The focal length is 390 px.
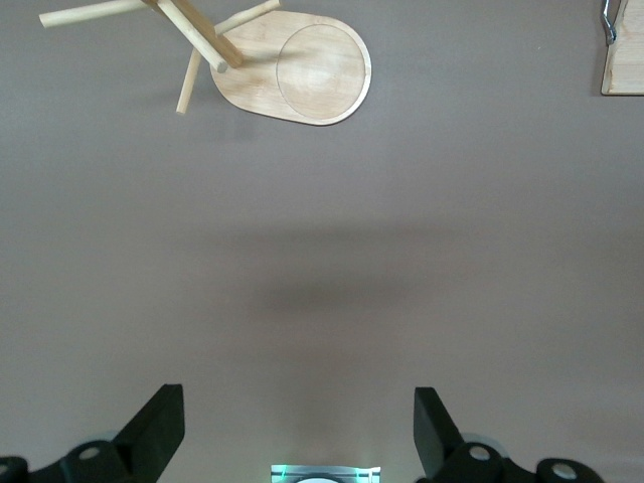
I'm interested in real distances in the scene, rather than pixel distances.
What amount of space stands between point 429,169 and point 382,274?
0.553 feet

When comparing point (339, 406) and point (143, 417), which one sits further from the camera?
point (339, 406)

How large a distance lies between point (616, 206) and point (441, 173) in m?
0.26

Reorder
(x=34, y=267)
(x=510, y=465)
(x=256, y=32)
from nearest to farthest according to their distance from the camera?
(x=510, y=465)
(x=256, y=32)
(x=34, y=267)

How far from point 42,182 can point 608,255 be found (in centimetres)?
84.9

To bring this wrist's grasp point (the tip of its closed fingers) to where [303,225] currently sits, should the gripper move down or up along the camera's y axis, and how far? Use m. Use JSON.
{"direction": "up", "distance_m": 0.092}

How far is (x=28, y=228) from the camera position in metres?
0.59

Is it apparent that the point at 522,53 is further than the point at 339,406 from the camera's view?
No

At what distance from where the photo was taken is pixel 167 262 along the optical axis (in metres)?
0.60

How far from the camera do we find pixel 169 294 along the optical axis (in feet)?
2.01

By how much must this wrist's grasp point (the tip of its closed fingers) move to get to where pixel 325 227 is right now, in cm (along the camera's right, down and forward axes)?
(1.1, -8.9, 41.5)

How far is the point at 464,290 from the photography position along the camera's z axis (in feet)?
1.97

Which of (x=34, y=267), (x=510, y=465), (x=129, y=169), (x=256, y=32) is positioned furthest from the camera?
(x=34, y=267)

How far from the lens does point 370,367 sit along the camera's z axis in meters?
0.64

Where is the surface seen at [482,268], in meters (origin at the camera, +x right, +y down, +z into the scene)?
(0.239, 0.034, 0.590)

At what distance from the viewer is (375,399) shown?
2.145ft

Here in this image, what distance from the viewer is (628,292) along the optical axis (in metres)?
0.59

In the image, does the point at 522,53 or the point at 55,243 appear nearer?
the point at 522,53

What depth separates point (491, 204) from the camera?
22.24 inches

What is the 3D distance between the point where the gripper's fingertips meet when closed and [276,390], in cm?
52.7

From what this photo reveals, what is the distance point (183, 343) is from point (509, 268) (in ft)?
1.73

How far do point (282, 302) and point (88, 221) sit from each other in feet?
1.04

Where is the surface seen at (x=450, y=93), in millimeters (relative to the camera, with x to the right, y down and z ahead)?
(170, -208, 528)

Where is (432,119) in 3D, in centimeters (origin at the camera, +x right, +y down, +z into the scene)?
(14.8, -17.5, 53.7)

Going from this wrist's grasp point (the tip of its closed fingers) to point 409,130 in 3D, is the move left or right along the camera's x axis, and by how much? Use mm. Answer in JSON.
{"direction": "right", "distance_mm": 127}

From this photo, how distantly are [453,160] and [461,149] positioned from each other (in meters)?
0.02

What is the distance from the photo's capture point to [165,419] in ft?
0.43
